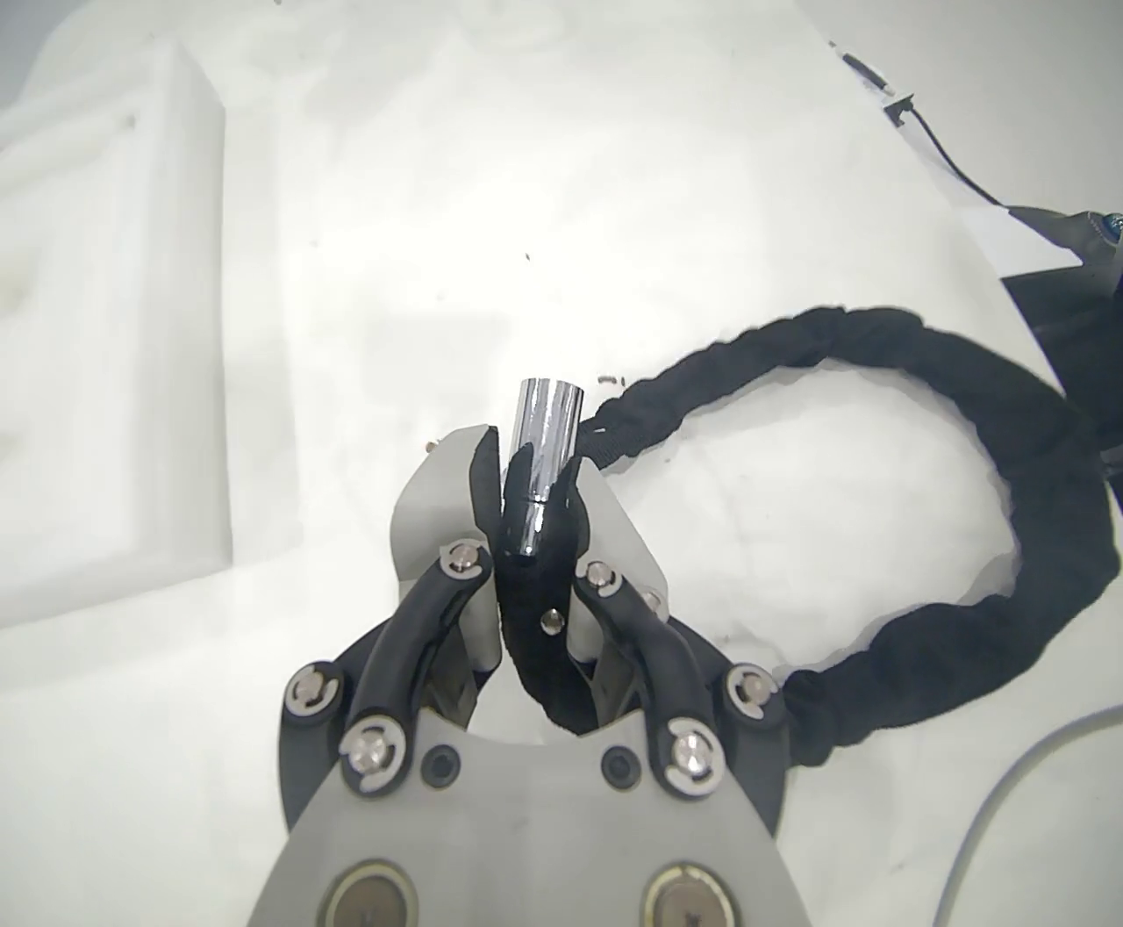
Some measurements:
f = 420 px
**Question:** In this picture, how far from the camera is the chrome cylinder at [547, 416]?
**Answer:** around 12.3 cm

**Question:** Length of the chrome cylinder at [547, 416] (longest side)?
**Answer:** around 5.3 cm

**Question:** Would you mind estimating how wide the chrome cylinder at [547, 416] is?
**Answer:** around 1.5 cm

